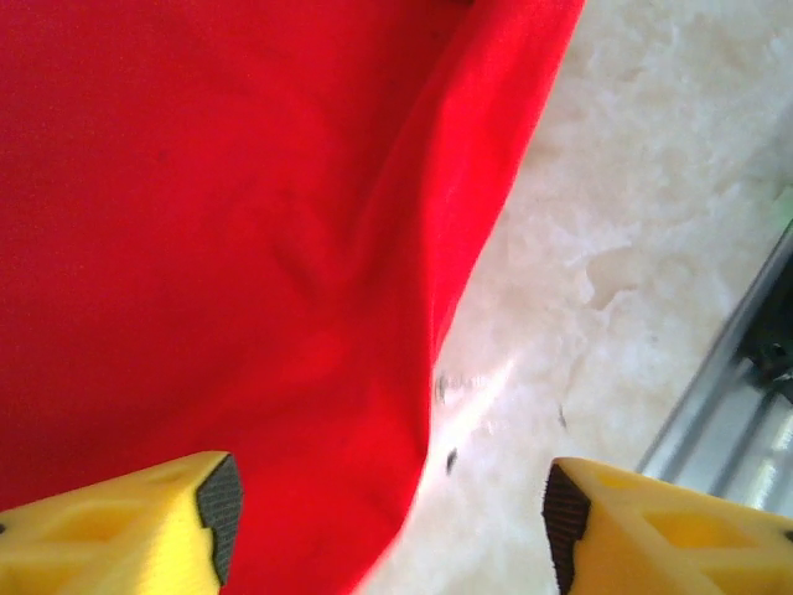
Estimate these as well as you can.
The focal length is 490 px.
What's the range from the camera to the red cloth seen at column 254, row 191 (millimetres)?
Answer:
210 mm
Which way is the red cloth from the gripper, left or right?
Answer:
left
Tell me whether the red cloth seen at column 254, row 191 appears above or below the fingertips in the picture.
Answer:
above
